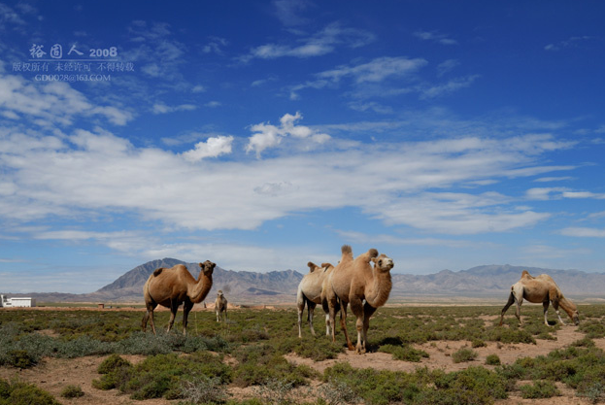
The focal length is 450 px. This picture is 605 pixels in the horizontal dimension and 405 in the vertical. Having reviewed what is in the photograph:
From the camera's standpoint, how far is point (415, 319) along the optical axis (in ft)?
103

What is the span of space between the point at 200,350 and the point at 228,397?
252 inches

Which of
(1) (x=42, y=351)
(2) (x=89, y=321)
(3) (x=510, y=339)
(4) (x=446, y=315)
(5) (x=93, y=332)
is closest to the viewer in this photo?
(1) (x=42, y=351)

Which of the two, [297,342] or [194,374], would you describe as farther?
[297,342]

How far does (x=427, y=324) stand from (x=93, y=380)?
2044 centimetres

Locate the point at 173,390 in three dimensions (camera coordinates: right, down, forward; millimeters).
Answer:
(-2910, 4272, 10207)

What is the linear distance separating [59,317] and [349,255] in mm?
29447

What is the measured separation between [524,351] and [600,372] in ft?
21.2

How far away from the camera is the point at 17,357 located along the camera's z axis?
1307cm

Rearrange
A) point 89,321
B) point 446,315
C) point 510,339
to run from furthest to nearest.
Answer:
point 446,315
point 89,321
point 510,339

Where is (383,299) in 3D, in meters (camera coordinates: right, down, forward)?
(2.43, 2.95, 13.45)

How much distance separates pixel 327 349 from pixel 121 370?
21.4 ft

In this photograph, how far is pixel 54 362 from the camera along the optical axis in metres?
13.9

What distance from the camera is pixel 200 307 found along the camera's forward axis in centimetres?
7908

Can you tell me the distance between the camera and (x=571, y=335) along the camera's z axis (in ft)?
67.6

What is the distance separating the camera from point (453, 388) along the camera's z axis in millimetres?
9542

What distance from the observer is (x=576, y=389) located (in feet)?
34.1

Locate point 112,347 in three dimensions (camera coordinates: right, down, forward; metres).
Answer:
(-6.44, 4.93, 15.40)

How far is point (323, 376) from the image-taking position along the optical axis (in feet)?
38.6

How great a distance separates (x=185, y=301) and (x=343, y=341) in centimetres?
643

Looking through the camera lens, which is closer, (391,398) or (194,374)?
(391,398)

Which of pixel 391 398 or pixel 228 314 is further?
pixel 228 314

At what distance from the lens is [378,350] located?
15986 millimetres
